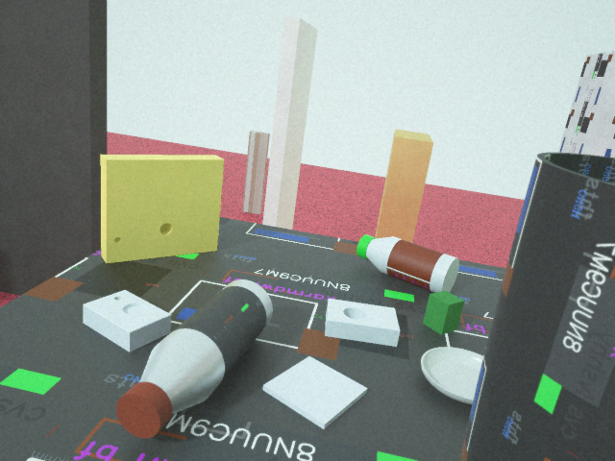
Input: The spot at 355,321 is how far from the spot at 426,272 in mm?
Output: 146
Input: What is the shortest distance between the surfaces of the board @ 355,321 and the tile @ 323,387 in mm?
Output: 45
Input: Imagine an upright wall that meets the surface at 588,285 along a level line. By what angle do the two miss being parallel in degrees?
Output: 1
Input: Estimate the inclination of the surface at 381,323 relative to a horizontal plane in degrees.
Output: 2
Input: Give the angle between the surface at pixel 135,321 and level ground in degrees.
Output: 0
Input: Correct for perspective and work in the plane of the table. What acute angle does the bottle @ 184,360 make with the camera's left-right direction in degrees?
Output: 73
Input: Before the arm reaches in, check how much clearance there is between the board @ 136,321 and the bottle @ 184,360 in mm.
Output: 29
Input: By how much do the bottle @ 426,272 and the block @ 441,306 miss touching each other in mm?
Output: 44
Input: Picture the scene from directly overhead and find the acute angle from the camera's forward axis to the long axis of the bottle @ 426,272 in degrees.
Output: 56
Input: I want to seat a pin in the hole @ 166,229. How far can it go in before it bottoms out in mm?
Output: 10
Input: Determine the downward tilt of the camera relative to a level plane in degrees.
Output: 19
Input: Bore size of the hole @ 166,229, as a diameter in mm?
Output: 15
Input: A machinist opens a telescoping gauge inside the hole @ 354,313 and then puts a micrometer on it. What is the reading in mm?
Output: 22
